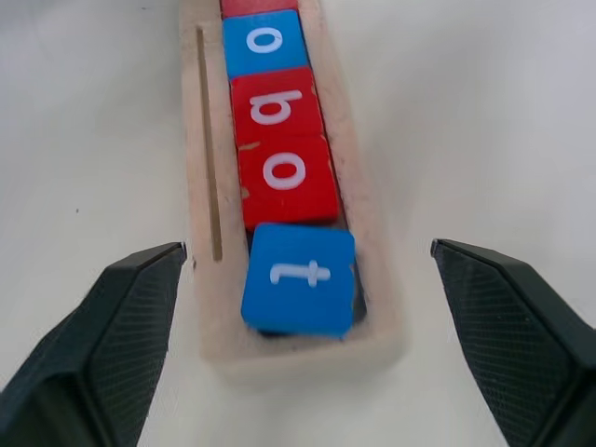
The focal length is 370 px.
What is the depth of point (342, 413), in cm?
11.1
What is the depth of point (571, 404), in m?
0.057
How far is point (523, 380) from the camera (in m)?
0.065
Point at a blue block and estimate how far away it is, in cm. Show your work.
Pixel: (299, 289)
Endpoints: (247, 276), (354, 284)
Size in the image = √((354 − 247)² + (284 − 276)²) = 107 px
Real size ≈ 2.9 cm
Depth = focal length × real size ÷ size in the image = 370 × 2.9 ÷ 107 = 10.0 cm
